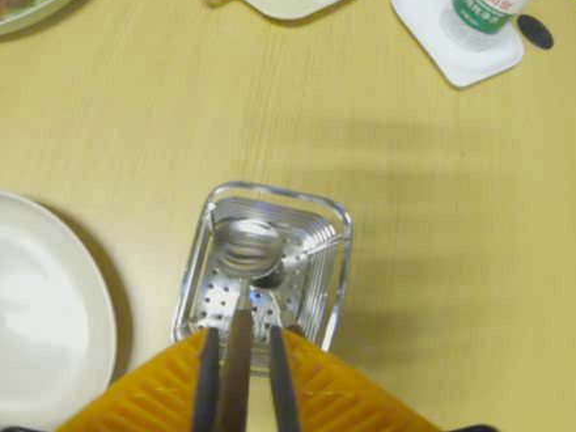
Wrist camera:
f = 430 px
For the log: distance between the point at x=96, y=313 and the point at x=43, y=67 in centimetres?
Straight line: 24.3 cm.
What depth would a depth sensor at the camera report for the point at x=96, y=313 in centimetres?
Roughly 26.2 cm.
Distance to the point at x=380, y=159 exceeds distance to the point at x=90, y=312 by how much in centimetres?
Close to 7.0 cm.
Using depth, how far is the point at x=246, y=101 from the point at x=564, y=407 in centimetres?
The distance is about 44.9 cm.
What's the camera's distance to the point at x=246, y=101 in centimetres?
I'd estimate 32.9 cm.
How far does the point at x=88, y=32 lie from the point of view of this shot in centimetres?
32.2 cm, roughly.
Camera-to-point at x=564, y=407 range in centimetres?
That's 31.4 cm.
